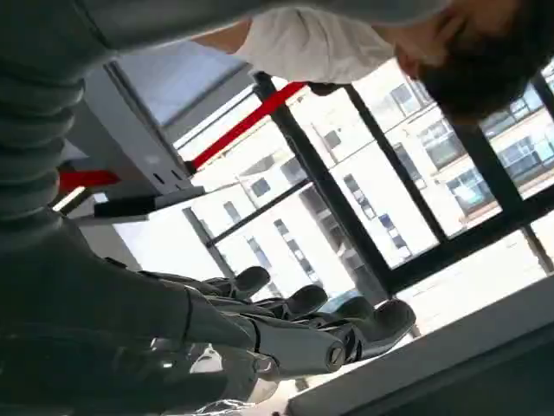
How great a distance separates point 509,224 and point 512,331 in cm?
81.3

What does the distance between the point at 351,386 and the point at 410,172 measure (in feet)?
5.732

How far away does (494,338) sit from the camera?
2.348m

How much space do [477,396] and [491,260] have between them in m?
1.057

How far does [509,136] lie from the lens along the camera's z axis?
2620 millimetres

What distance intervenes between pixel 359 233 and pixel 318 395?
1348 mm

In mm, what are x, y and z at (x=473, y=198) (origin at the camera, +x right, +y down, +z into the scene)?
(1559, -79, 2831)

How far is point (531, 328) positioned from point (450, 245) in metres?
0.821

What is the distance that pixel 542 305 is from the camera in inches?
86.83

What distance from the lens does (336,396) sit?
2.895m

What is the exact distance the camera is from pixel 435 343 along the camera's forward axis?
2522 mm

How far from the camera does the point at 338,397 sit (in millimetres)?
2890

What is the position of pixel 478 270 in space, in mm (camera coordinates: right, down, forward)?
(1655, 517, 2932)

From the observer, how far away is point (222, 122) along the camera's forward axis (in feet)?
11.416

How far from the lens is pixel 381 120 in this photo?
115.64 inches

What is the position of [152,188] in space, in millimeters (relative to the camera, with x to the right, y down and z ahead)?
(-371, -58, 1164)

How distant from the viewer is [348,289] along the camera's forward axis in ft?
10.843
